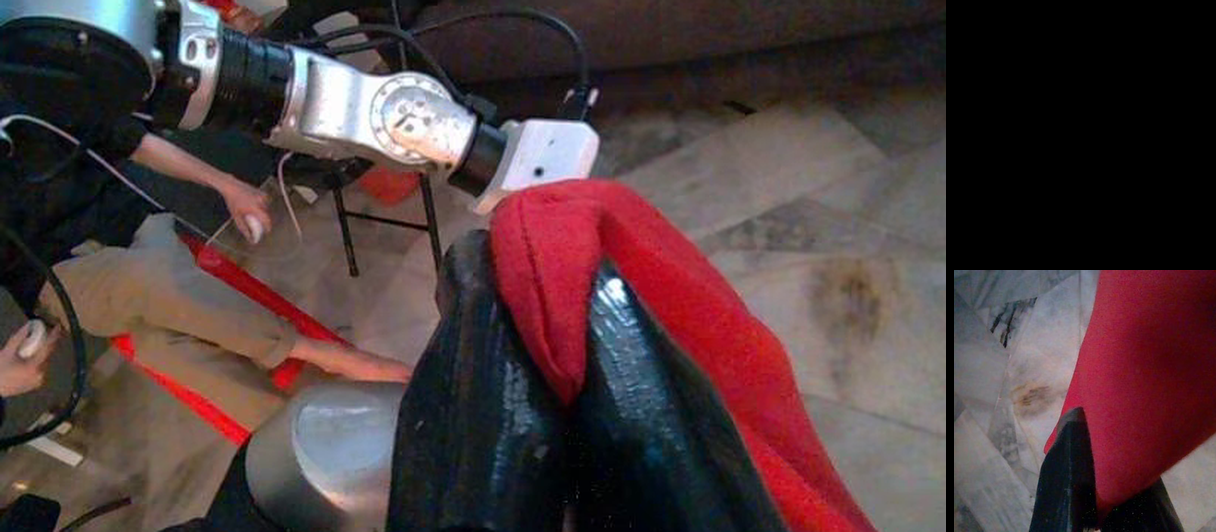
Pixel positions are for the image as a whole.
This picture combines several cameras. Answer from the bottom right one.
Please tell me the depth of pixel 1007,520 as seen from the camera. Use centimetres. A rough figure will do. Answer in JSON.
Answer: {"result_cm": 78}
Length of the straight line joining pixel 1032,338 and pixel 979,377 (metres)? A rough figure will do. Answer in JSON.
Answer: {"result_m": 0.26}
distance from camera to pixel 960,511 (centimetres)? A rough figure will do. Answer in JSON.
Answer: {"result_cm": 84}
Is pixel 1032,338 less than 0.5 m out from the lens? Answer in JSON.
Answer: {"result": false}
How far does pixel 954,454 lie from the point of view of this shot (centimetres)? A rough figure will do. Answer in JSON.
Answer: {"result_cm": 84}
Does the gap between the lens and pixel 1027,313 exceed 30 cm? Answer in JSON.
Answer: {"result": true}
